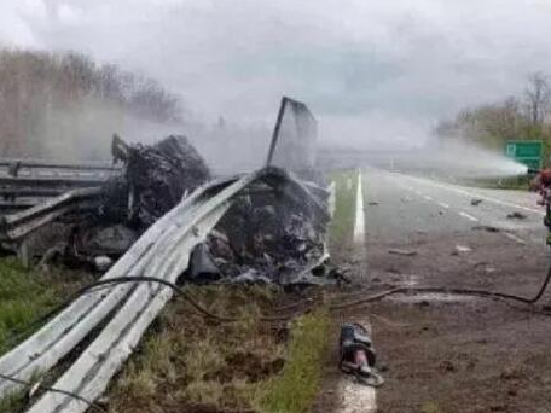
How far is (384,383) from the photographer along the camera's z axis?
5.23 metres

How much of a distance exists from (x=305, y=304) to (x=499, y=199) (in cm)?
2585

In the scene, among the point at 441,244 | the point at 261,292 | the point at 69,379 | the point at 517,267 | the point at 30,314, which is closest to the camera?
the point at 69,379

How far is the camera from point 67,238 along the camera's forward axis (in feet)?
29.1

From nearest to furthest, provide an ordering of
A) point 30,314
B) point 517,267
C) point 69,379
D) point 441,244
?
1. point 69,379
2. point 30,314
3. point 517,267
4. point 441,244

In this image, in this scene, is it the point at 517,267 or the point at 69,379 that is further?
the point at 517,267

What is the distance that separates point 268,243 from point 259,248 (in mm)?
134

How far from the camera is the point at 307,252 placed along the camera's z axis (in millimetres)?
9308

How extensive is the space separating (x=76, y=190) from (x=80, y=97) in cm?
2880

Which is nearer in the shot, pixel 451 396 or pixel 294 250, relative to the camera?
pixel 451 396

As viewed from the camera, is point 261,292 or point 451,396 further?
point 261,292

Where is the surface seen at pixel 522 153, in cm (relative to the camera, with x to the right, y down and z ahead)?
(1769, -376, 6345)

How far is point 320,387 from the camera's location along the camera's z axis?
16.7 feet

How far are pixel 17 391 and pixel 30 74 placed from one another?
45.5 metres

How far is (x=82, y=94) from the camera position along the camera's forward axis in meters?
36.7

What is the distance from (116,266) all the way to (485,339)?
275 cm

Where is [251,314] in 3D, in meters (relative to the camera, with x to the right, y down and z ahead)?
(-0.19, 0.87, 7.05)

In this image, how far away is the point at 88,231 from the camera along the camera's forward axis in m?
8.76

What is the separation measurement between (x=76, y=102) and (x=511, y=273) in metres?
29.5

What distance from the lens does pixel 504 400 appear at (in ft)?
15.9

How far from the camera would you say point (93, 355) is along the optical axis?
4.80 meters

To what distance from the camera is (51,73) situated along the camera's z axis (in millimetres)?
45315

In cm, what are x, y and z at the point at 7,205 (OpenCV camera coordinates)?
(-279, -1, 914)
